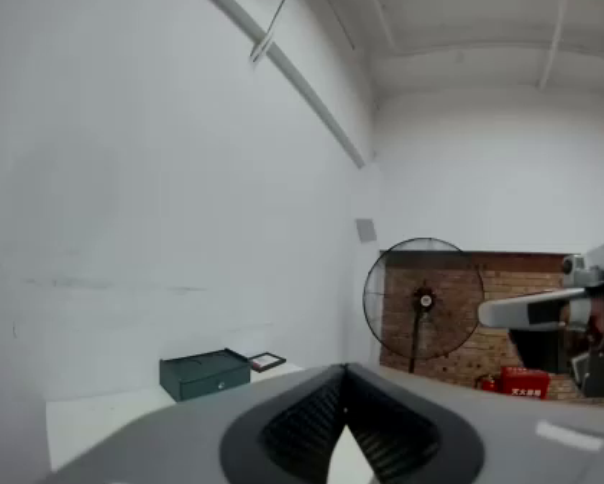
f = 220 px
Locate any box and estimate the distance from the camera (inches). (203, 370), 21.0 inches
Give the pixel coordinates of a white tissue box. This image doesn't seem to have a white tissue box in it.
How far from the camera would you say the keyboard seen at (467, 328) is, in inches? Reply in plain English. I can't see the keyboard here.
